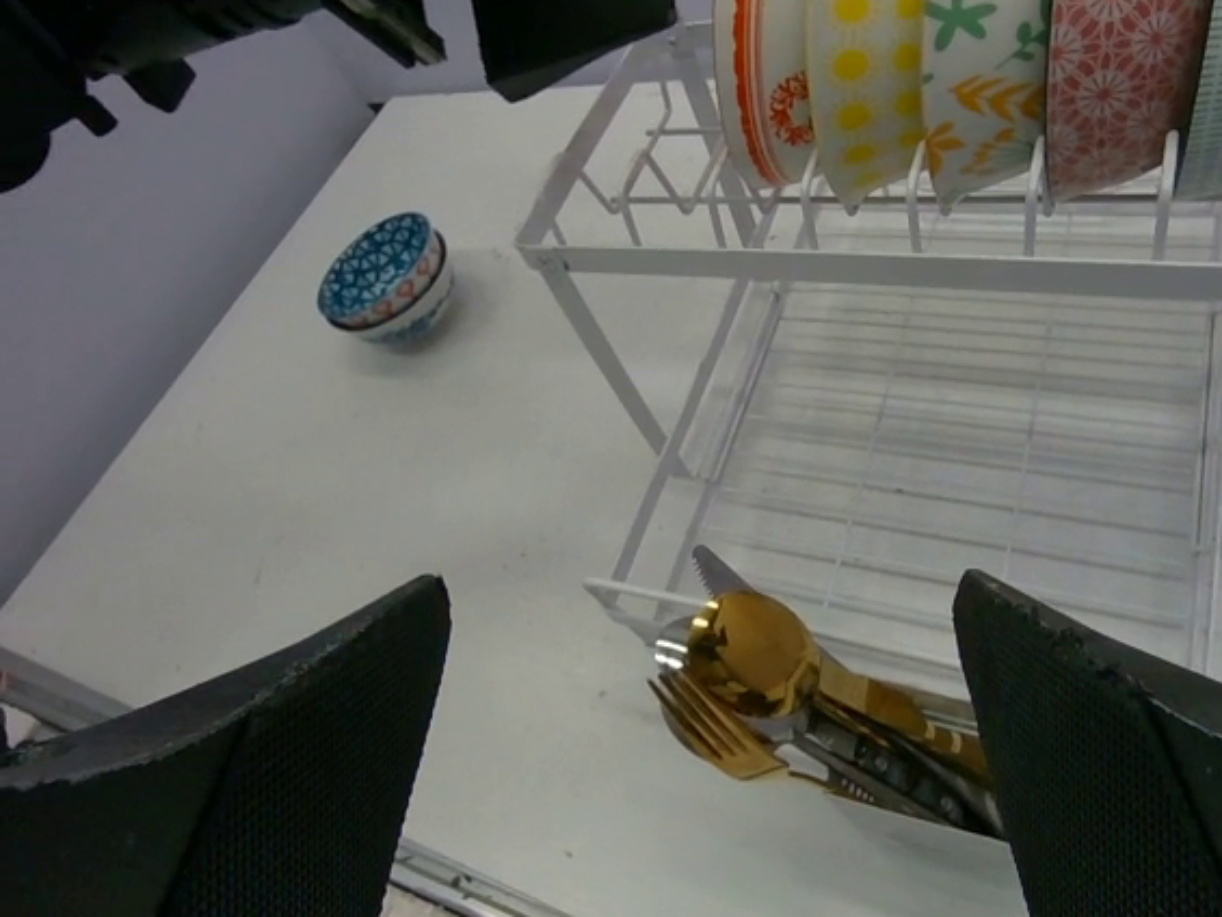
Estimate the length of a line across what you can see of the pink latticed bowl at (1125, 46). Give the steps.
Actual size ≈ 4.0 cm
Edges: (1047, 63), (1198, 74)
Apparent size = √((1198 − 1047)² + (74 − 63)²) = 151 px
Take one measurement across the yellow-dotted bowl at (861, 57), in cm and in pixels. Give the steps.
Actual size ≈ 3.3 cm
Edges: (808, 73), (921, 76)
Apparent size = √((921 − 808)² + (76 − 73)²) = 113 px
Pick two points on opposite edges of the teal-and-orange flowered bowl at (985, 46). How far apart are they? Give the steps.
Actual size ≈ 3.3 cm
Edges: (924, 71), (1043, 78)
Apparent size = √((1043 − 924)² + (78 − 71)²) = 119 px
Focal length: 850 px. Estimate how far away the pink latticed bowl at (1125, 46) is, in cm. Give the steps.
Depth = focal length × actual size ÷ apparent size = 850 × 4.0 ÷ 151 = 22.5 cm
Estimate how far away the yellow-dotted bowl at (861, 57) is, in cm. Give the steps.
Depth = focal length × actual size ÷ apparent size = 850 × 3.3 ÷ 113 = 24.8 cm
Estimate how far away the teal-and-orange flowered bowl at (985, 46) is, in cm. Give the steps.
Depth = focal length × actual size ÷ apparent size = 850 × 3.3 ÷ 119 = 23.6 cm
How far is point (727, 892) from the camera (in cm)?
42.8
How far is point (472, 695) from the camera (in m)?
0.533
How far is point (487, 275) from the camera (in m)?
0.750
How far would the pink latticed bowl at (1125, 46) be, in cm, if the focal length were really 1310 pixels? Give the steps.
Depth = focal length × actual size ÷ apparent size = 1310 × 4.0 ÷ 151 = 34.7 cm
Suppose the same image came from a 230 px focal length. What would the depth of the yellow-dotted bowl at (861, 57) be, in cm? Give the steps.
Depth = focal length × actual size ÷ apparent size = 230 × 3.3 ÷ 113 = 6.7 cm
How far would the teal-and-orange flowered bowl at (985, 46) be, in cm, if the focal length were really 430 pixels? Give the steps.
Depth = focal length × actual size ÷ apparent size = 430 × 3.3 ÷ 119 = 11.9 cm
